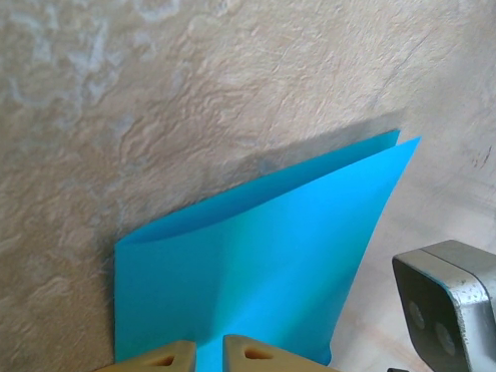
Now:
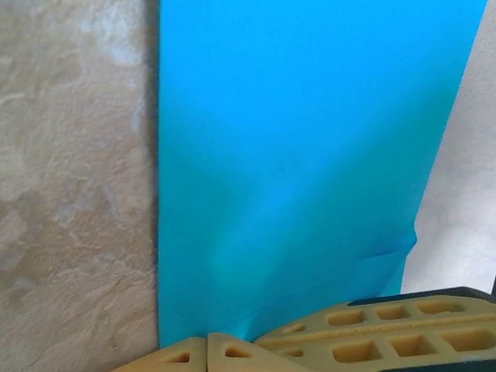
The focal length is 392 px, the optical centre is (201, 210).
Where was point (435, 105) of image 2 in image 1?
[340, 274]
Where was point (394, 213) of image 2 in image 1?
[314, 343]
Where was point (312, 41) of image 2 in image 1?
[234, 309]
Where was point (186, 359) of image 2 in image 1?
on the gripper
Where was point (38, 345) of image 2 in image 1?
out of view
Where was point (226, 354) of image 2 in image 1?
on the gripper
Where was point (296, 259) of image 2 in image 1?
out of view
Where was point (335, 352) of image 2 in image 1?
out of view
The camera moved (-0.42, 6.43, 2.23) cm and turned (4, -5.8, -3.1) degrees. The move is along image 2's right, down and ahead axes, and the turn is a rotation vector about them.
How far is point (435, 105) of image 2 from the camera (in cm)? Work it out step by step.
Same point in image 1: (340, 274)
Lens distortion: small
Corrected for the turn = (340, 274) rotated by (-4, 5.8, 3.1) degrees = (384, 315)
Disparity in y = 315 - 105 = 210 px
Pixels from centre = 315 - 210 = 105 px
Depth = (focal length · move down - pixels from centre · move ahead) / disparity = (392 · 6.43 - 105 · 2.23) / 210 = (2520.56 - 234.15) / 210 = 2286.41 / 210 = 10.9 cm
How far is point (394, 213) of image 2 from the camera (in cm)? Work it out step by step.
Same point in image 1: (314, 343)
Lens distortion: small
Corrected for the turn = (314, 343) rotated by (-4, 5.8, 3.1) degrees = (354, 387)
Disparity in y = 387 - 213 = 174 px
Pixels from centre = 387 - 210 = 177 px
Depth = (focal length · move down - pixels from centre · move ahead) / disparity = (392 · 6.43 - 177 · 2.23) / 174 = (2520.56 - 394.71) / 174 = 2125.85 / 174 = 12.2 cm
